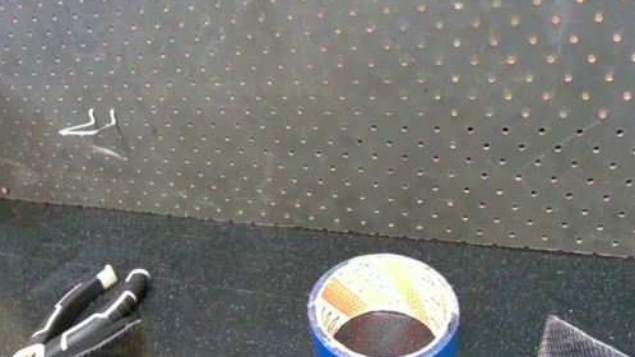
Q1. Estimate how far from the lens point (596, 23) is. (Unit: centimetres)
A1. 27.5 centimetres

Q2. How far does point (415, 226) lie from the point of view of this shot in centimetres?
A2. 37.4 centimetres

Q3. Depth of point (87, 297) from the viewer in centimetres?
A3. 35.4 centimetres

Q4. Where along the depth axis is point (469, 291), counting from the camera in centimetres?
A4. 31.1 centimetres

Q5. Camera distance of point (45, 172) in centimetres?
A5. 51.3 centimetres

